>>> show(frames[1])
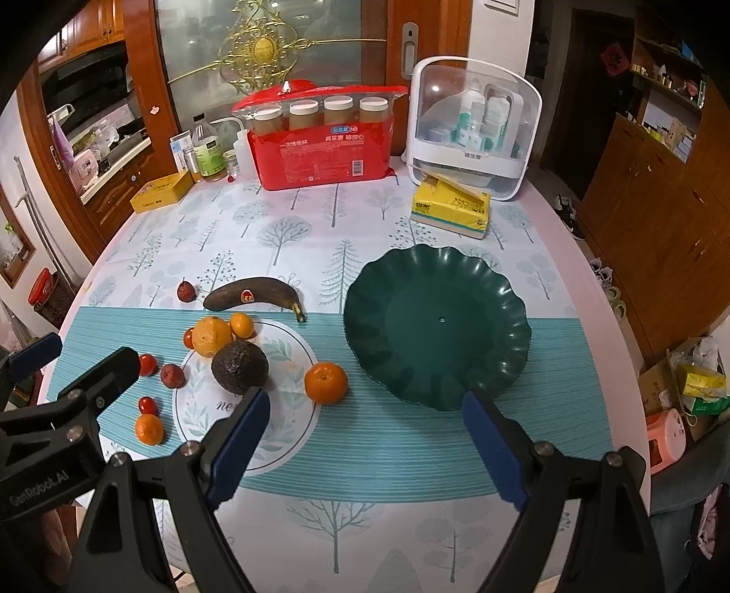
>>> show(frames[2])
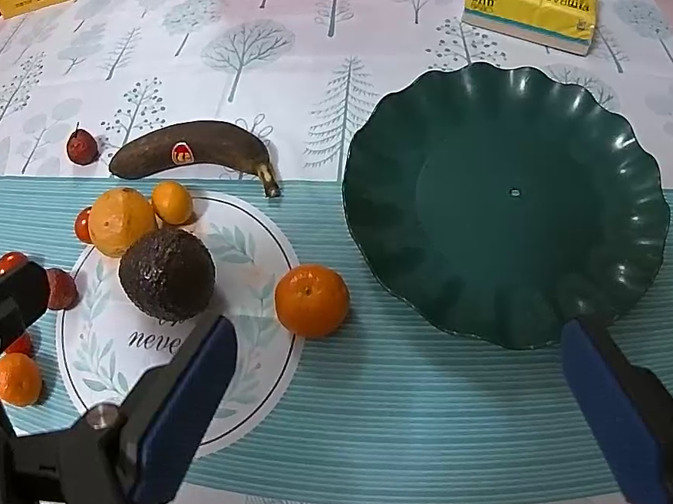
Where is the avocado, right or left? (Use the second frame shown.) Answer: left
